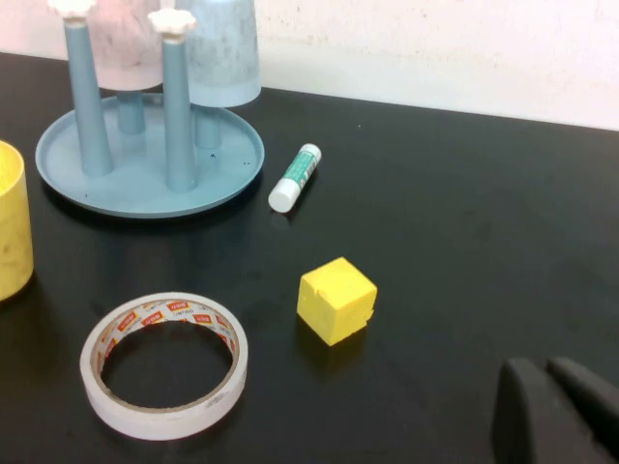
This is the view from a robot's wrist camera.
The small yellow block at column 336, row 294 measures 4.9 cm across.
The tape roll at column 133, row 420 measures 8.7 cm across.
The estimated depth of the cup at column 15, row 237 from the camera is 34.9 cm.
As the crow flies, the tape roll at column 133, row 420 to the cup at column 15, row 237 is 13.6 cm.
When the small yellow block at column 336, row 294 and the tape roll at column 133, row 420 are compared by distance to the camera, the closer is the tape roll.
